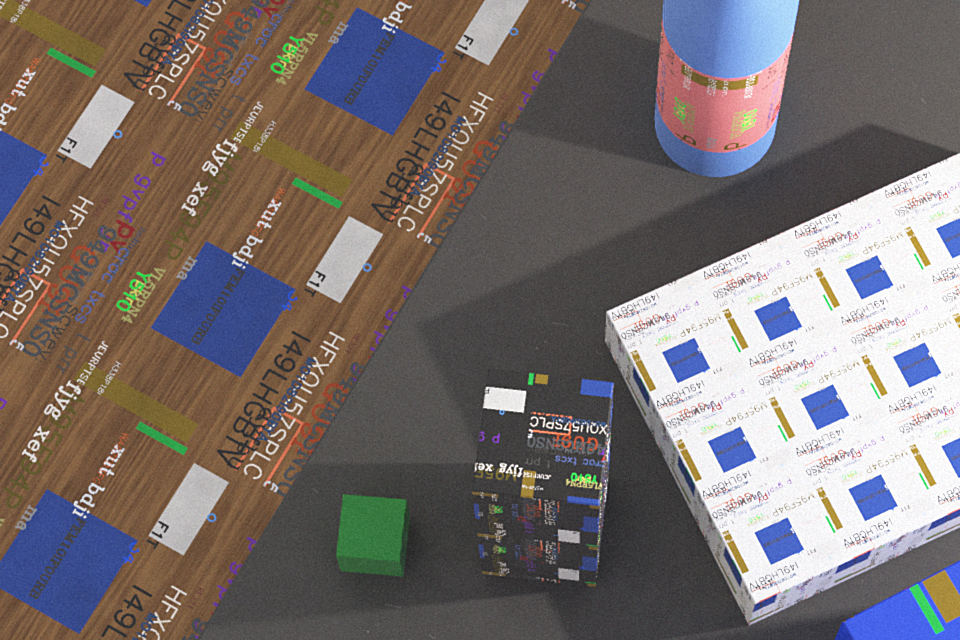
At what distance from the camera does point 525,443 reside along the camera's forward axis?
1454 mm

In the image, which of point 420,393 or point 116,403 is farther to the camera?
point 116,403

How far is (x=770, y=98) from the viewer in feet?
5.290

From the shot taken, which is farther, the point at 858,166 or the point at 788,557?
the point at 858,166

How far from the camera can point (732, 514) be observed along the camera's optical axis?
157.1cm

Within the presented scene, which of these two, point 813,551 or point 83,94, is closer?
point 813,551

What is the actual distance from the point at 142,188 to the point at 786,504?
100.2 centimetres

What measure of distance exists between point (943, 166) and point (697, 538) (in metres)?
0.268

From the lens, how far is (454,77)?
8.040 ft

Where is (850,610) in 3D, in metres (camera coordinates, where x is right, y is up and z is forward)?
(0.218, -0.171, 1.608)

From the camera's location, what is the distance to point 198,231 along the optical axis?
2410mm

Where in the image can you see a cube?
[373, 535]

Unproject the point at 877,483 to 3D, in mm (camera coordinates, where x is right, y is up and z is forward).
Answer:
(229, -94, 1574)

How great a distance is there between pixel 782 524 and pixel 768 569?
0.092ft

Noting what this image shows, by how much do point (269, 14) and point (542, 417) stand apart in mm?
1093

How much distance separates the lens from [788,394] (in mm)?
1593

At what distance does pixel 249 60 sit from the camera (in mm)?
2462

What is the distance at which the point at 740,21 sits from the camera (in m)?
1.507
